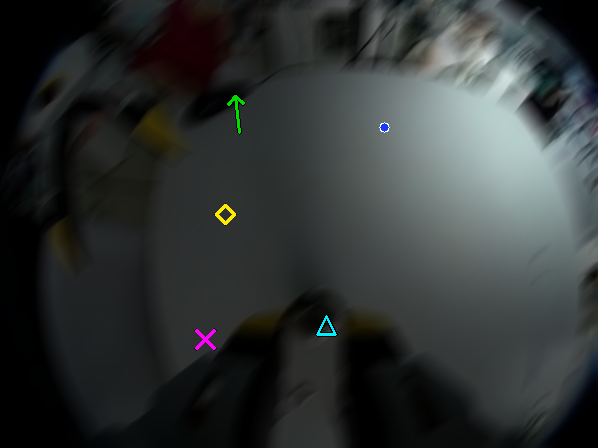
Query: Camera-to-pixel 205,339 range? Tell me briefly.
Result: I'd say 17.0 cm.
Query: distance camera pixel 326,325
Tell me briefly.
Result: Maybe 11.6 cm.
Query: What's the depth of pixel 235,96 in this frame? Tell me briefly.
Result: About 25.5 cm.
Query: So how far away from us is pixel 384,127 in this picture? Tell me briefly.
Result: The depth is 23.4 cm.
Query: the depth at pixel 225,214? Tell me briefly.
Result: 21.0 cm, roughly.
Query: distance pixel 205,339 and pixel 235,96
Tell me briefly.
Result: 34.5 cm or so.
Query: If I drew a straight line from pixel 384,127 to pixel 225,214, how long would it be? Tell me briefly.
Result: I get 23.6 cm.
